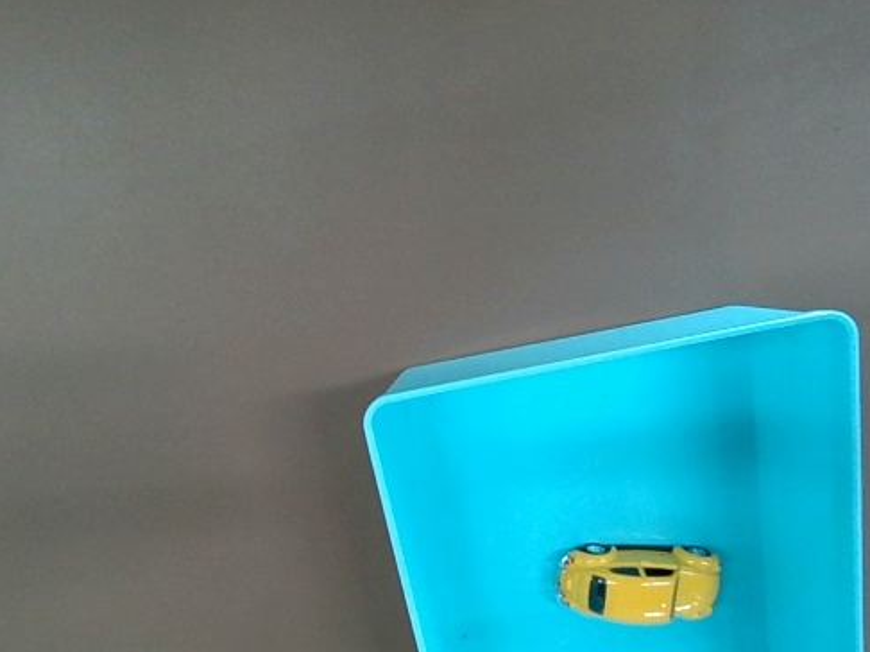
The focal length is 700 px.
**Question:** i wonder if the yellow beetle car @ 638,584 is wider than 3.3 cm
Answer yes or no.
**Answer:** Yes.

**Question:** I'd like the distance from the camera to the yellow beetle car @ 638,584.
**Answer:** About 44.2 cm.

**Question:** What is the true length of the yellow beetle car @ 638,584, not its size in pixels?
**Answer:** Around 10.3 cm, longest side.

